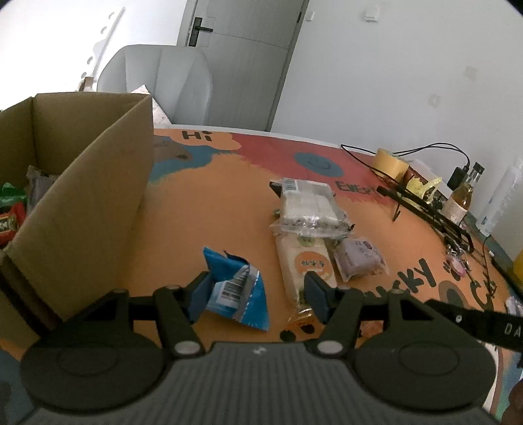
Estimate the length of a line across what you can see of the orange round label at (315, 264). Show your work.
Real span ≈ 3.1 cm
Opposite edges: (294, 262), (332, 267)
Apparent span = sqrt((332 - 294)^2 + (267 - 262)^2) = 38 px
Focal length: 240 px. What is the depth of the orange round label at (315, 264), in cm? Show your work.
Distance from the camera = focal length * real span / apparent span = 240 * 3.1 / 38 = 19.6 cm
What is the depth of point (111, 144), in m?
0.120
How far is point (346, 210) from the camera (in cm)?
31.4
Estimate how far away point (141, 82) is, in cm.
78.1
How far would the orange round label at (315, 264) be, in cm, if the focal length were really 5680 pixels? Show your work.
Distance from the camera = focal length * real span / apparent span = 5680 * 3.1 / 38 = 463.4 cm
